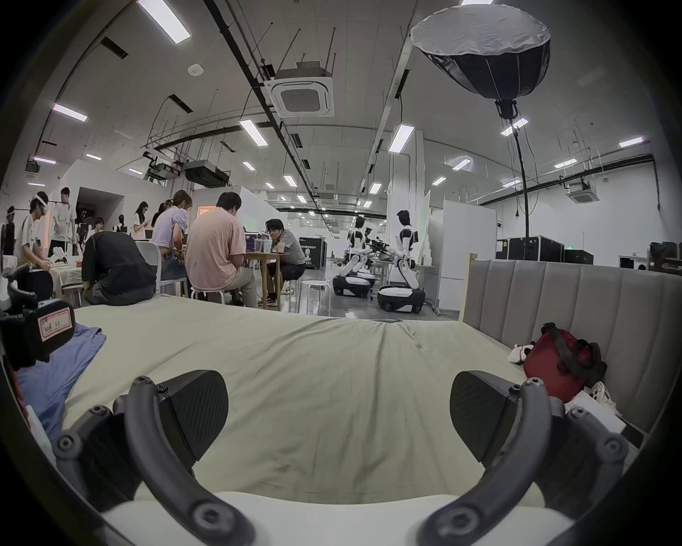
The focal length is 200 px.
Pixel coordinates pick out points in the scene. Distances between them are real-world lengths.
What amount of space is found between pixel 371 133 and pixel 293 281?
5.649 metres

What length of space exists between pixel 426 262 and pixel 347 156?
5.369 meters

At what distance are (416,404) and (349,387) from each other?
6.23 inches

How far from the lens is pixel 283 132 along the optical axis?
13.786 ft

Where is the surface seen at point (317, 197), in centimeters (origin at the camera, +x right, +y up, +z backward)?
(-97.6, 315.5, -805.1)

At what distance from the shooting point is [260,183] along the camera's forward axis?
284.98 inches

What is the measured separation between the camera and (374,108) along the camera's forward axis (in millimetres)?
4275

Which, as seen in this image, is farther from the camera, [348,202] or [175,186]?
[348,202]

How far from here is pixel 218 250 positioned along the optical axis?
130.6 centimetres

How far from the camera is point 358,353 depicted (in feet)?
1.974

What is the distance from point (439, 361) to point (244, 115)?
6.203 m

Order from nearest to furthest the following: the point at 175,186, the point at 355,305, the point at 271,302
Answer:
the point at 271,302, the point at 355,305, the point at 175,186

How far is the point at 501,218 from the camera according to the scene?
5.808m

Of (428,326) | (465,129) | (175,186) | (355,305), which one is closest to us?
(428,326)

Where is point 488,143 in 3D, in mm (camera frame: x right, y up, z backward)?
(4746, 4188, -4459)

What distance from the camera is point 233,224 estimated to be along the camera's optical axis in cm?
138.8

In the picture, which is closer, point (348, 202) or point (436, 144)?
point (436, 144)

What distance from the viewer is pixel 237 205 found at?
5.000 feet

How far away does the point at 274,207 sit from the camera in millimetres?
7998

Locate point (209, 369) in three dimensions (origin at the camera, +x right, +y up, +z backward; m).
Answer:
(-0.324, -0.236, -0.395)

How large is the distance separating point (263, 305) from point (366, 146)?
6357 millimetres

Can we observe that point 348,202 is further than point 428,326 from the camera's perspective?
Yes

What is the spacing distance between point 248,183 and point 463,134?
25.757ft
